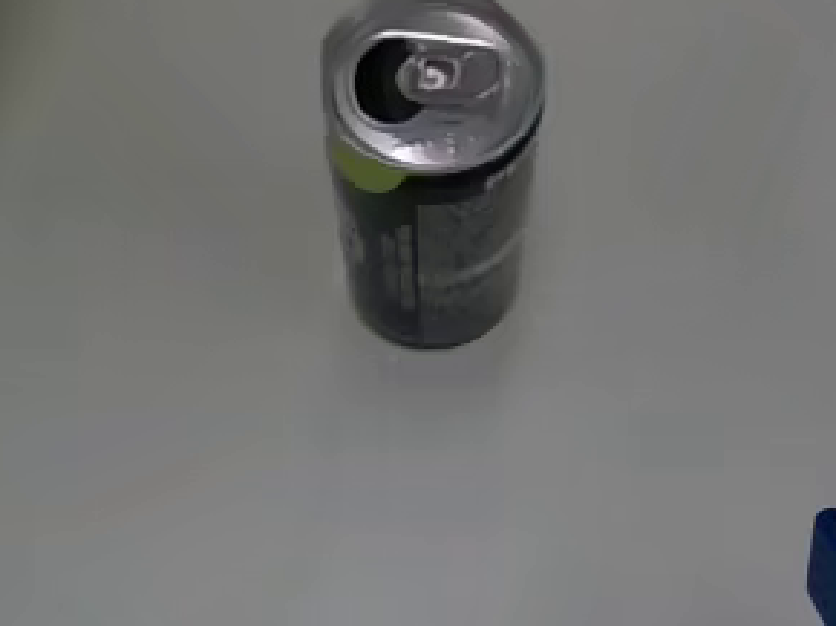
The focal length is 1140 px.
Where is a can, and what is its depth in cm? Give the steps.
Location: (430, 165)
Edge pixels: (330, 167), (534, 167)
Apparent size = 534 - 330 = 204 px
Physical size ≈ 4.8 cm
Distance = focal length × physical size / apparent size = 1140 × 4.8 / 204 = 26.8 cm
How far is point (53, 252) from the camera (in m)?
0.358
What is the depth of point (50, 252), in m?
0.358
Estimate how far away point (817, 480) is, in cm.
31.6
